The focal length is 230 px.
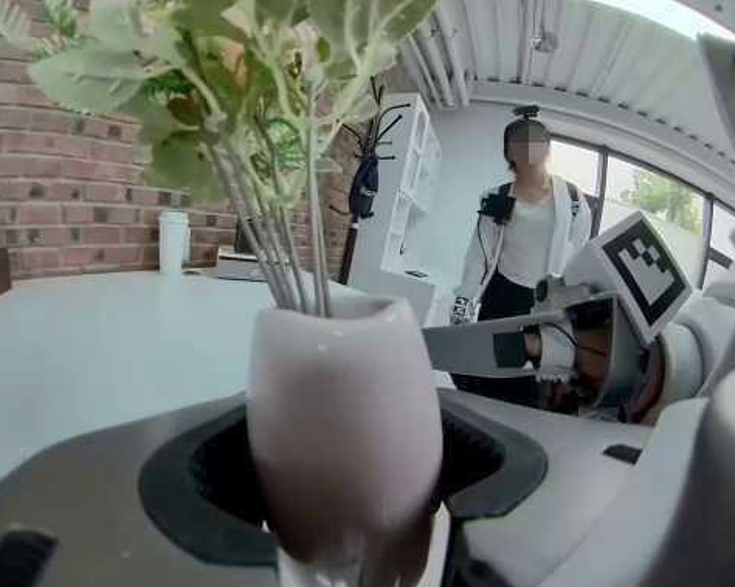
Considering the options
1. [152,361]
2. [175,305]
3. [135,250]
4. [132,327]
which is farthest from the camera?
[135,250]

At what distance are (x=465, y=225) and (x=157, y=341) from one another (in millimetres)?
2563

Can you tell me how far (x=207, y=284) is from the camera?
0.593 meters

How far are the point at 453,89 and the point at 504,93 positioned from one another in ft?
2.061

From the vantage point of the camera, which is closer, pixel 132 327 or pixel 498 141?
pixel 132 327

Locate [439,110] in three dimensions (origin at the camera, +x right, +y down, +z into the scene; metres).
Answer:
(0.843, -2.009, 2.146)

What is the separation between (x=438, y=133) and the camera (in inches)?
86.83

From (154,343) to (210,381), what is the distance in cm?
14.3

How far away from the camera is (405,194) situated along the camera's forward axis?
145.3cm

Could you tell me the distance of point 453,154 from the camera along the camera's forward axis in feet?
7.226

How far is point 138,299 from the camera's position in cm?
39.2

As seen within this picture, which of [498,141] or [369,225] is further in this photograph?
[498,141]

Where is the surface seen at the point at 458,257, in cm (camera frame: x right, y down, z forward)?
(96.2, -37.0, 240.0)

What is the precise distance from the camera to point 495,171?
6.900 ft

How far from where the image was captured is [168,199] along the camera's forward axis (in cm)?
55.3

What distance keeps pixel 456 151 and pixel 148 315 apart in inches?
109.54

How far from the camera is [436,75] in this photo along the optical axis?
61.79 inches

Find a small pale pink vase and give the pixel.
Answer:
[345,431]
